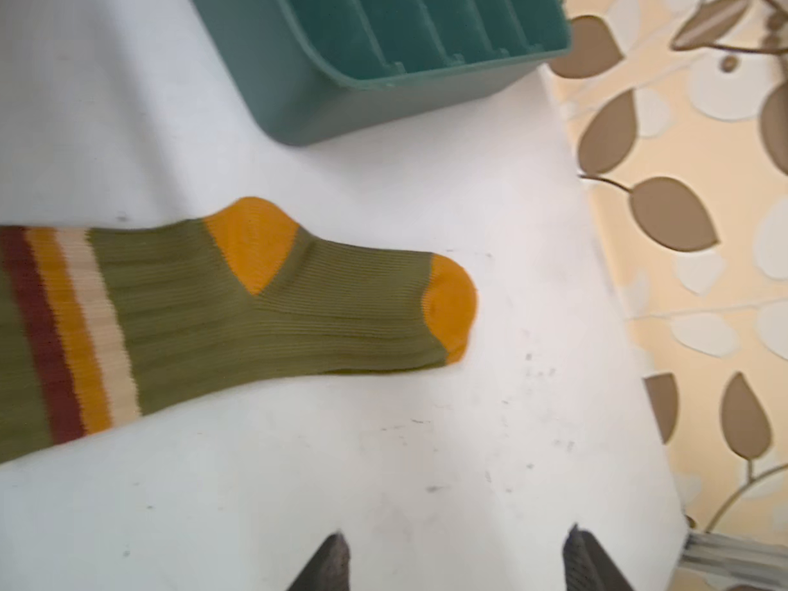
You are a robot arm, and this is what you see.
The remaining forward travel before the fingers are even with the dark green divided tray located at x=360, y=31 is twenty-three centimetres.
Lining the jaws up with the dark green divided tray requires a translation of five centimetres to the left and eleven centimetres up.
